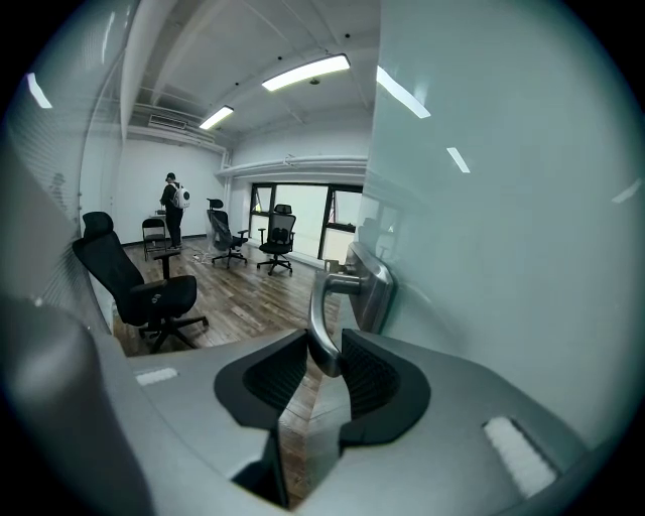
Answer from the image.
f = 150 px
Comparing pixel x=224, y=331 and pixel x=187, y=181, the more distant object is pixel x=187, y=181.
Pixel x=187, y=181 and pixel x=221, y=292 sit about 3.64 m from each other.
The photo places pixel x=221, y=292 at a depth of 1.83 m.
The depth of pixel x=222, y=317 is 1.43 m.
The camera sees pixel x=287, y=217 at a depth of 2.77 m.
Of pixel x=304, y=317 and pixel x=284, y=233, nearest the camera position is pixel x=304, y=317.
